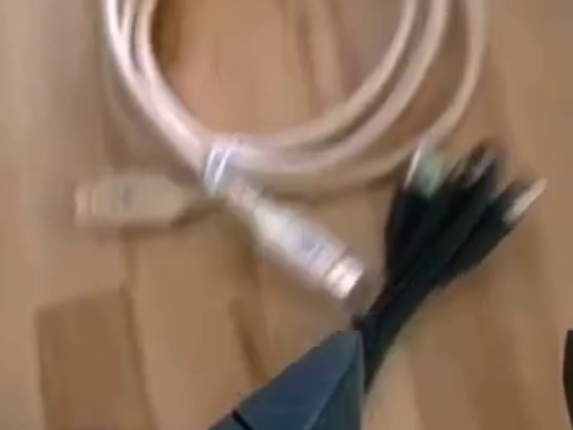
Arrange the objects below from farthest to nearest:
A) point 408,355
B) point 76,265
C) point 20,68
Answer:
1. point 20,68
2. point 76,265
3. point 408,355

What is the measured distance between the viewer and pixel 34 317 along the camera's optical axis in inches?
10.35

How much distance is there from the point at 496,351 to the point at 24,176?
0.196 metres

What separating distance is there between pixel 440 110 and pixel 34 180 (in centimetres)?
16.2

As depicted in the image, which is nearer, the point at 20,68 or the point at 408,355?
the point at 408,355

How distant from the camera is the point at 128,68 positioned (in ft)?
0.835

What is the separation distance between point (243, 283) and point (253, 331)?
0.058 ft

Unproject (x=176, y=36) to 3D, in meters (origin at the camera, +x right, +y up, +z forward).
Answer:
(-0.042, 0.071, 0.274)

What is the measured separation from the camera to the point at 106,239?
0.859 ft

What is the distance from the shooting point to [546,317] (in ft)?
0.666

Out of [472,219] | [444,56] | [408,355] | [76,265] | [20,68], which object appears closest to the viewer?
[472,219]

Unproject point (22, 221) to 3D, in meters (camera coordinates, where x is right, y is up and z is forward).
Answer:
(-0.100, -0.003, 0.275)

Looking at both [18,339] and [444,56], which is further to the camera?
[18,339]

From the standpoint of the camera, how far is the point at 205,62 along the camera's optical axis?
0.267 m

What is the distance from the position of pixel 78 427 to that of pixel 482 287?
0.154 metres

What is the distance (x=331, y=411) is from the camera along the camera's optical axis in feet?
0.258

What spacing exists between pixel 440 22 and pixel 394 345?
12.0 cm

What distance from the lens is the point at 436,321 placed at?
0.214m

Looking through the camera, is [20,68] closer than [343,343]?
No

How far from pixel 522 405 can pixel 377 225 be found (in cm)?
7.9

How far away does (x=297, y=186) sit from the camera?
9.40 inches

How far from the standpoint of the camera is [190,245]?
0.250m

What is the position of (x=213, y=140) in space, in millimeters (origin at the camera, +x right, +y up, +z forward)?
(-25, 27, 244)
